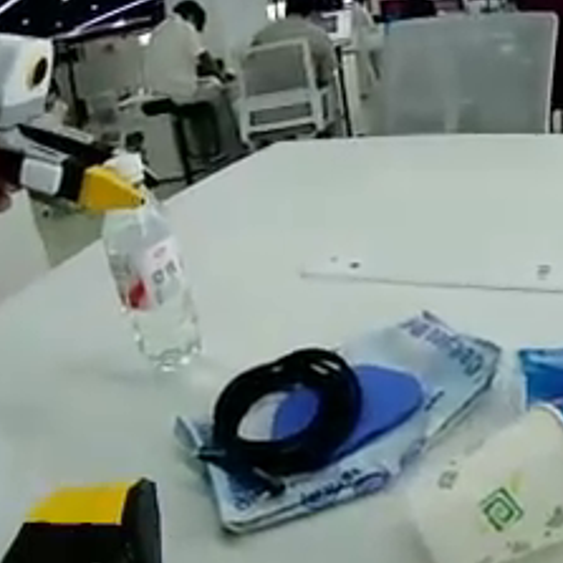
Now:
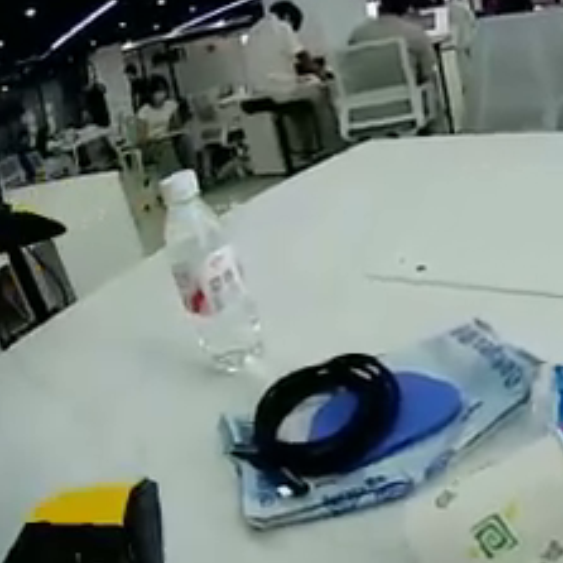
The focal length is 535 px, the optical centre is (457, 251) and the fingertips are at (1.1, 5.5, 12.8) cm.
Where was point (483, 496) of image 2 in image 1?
[487, 472]
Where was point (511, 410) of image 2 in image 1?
[475, 396]
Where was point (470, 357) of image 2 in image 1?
[425, 348]
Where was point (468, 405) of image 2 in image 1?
[430, 395]
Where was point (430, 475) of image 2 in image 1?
[406, 464]
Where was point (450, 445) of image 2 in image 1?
[422, 433]
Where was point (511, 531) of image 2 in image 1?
[517, 503]
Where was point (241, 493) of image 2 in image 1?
[214, 497]
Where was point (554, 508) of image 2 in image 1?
[556, 477]
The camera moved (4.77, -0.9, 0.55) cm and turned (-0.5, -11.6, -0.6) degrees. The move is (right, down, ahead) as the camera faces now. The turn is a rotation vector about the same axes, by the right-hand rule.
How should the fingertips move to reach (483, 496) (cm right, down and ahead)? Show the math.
In image 1: (487, 472)
Lens distortion: large, but it mostly cancels out here
Corrected for the turn = (487, 472) rotated by (0.5, 11.6, 0.6) degrees = (596, 474)
Parallax in x = 596 - 483 = 113 px
Pixels from centre = 596 - 457 = 139 px
Depth = (focal length × move right - pixels from centre × move ahead) / parallax = (535 × 4.77 - 139 × 0.55) / 113 = (2551.95 - 76.45) / 113 = 2475.5 / 113 = 21.9 cm
Right of the camera ≈ 1.2 cm
Down from the camera ≈ 10.9 cm
From the fingertips = (right, down, depth) - fingertips = (1.2, 10.9, 21.9) - (1.1, 5.5, 12.8) = (0.1, 5.4, 9.1) cm
Is that point where the fingertips would close? no
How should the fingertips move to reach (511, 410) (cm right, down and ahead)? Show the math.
In image 1: (475, 396)
Lens distortion: small
Corrected for the turn = (475, 396) rotated by (0.5, 11.6, 0.6) degrees = (584, 396)
Parallax in x = 584 - 511 = 73 px
Pixels from centre = 584 - 457 = 127 px
Depth = (focal length × move right - pixels from centre × move ahead) / parallax = (535 × 4.77 - 127 × 0.55) / 73 = (2551.95 - 69.85) / 73 = 2482.1 / 73 = 34.0 cm
Right of the camera ≈ 3.5 cm
Down from the camera ≈ 10.5 cm
From the fingertips = (right, down, depth) - fingertips = (3.5, 10.5, 34.0) - (1.1, 5.5, 12.8) = (2.4, 5.0, 21.2) cm
Is that point where the fingertips would close? no
